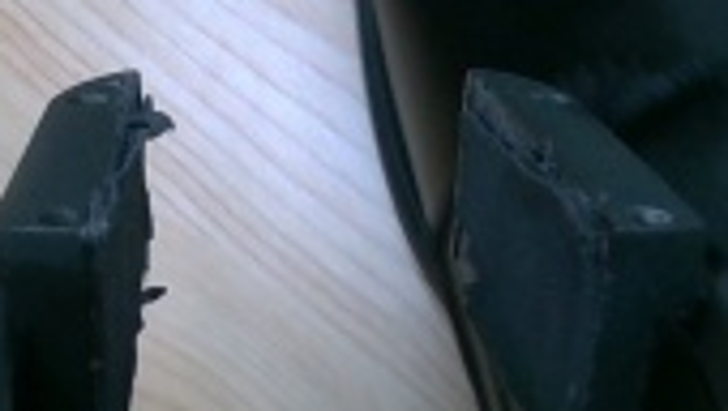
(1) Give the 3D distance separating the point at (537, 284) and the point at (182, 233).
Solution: 139 mm
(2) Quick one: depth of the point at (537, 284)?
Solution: 85 mm
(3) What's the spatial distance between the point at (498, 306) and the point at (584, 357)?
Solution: 15 mm
